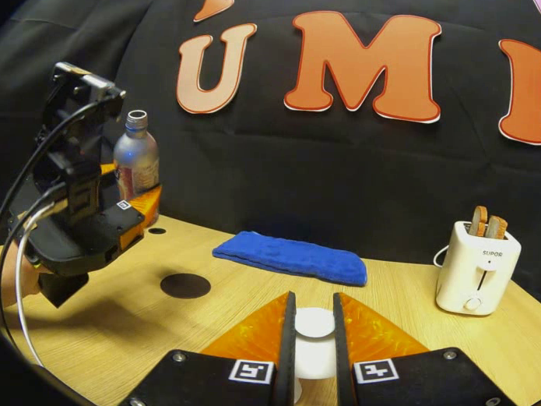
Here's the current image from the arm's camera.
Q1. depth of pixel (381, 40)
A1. 40.7cm.

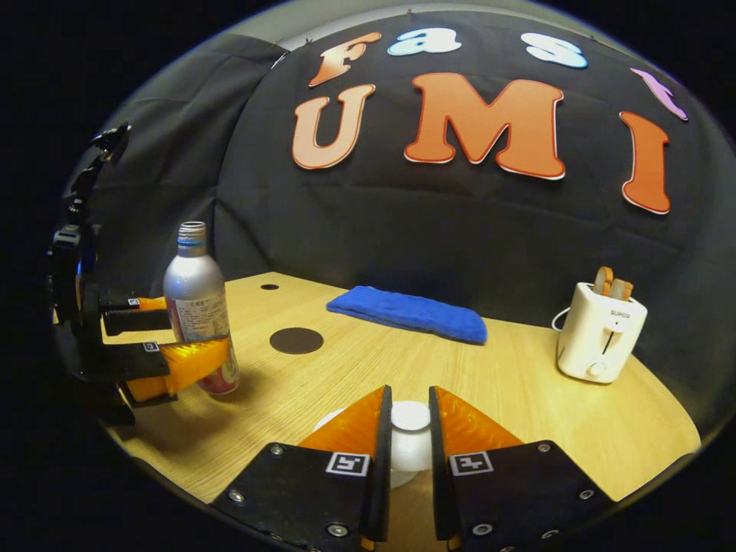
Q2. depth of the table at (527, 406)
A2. 23.9cm.

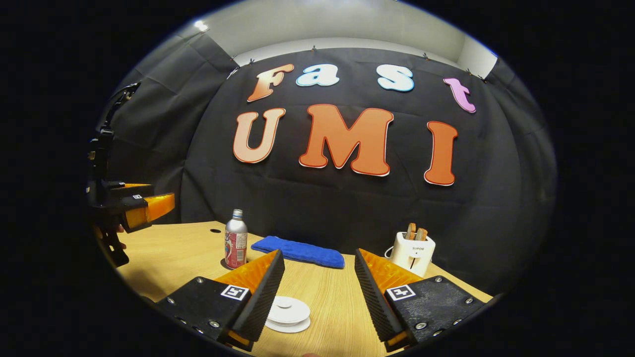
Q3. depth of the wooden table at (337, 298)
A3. 30.3cm.

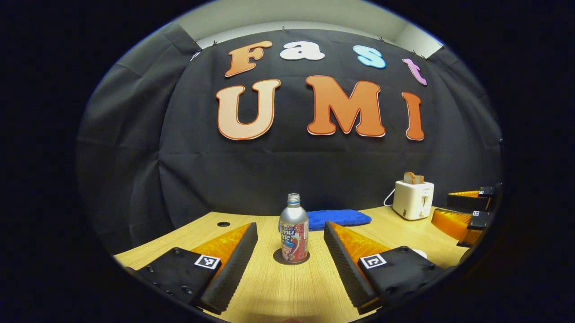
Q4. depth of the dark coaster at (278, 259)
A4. 28.0cm.

